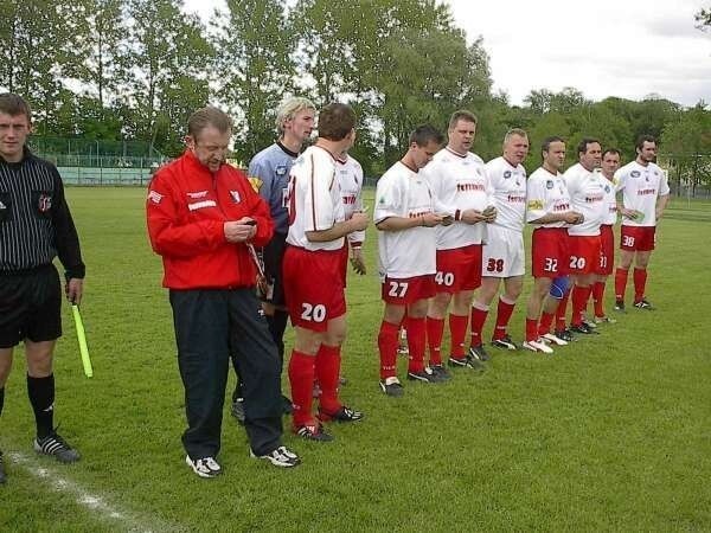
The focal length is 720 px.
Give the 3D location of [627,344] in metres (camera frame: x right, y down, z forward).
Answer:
(2.96, 0.84, 7.86)

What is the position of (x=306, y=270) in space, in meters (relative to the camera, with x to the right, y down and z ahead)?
(-0.32, 0.03, 4.78)

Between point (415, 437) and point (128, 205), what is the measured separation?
26672 mm

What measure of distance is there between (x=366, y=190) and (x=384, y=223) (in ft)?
153

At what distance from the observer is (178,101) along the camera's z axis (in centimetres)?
5978

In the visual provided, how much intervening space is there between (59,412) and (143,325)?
114 inches

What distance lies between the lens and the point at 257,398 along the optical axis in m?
4.39

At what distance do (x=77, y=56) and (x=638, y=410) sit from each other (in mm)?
59071

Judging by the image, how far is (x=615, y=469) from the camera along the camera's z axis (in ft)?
14.4

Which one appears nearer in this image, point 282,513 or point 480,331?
point 282,513

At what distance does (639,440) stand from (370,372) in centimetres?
248

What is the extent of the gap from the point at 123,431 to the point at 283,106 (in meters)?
2.54

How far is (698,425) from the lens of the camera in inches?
206

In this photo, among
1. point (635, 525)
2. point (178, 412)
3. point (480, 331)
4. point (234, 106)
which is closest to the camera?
point (635, 525)

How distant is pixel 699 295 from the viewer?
36.2 feet

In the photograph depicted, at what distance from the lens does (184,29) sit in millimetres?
60438

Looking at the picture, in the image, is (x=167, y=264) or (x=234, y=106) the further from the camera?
(x=234, y=106)

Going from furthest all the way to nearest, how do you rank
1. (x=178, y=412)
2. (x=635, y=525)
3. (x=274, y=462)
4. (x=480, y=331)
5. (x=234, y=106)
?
(x=234, y=106) > (x=480, y=331) > (x=178, y=412) > (x=274, y=462) > (x=635, y=525)

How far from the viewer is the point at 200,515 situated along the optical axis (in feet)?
12.3

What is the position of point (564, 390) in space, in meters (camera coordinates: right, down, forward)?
(1.76, 1.04, 6.07)

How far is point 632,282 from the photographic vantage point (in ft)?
39.5

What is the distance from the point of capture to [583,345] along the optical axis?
777 cm

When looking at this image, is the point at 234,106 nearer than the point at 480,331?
No
